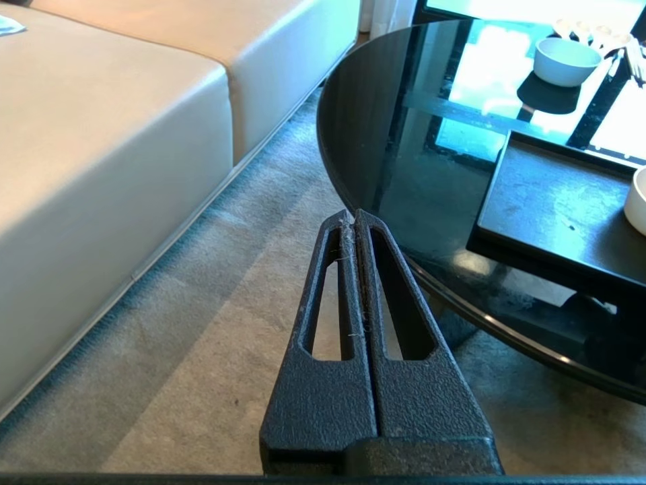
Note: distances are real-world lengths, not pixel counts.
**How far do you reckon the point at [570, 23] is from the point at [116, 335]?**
1.242 meters

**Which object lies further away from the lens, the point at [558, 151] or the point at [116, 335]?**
the point at [116, 335]

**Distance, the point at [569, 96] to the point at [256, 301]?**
0.743 meters

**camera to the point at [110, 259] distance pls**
0.742 meters

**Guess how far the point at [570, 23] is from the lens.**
1.064 meters

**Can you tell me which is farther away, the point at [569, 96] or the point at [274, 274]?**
the point at [274, 274]

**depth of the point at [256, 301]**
0.992 meters

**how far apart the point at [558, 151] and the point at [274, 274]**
0.638 meters

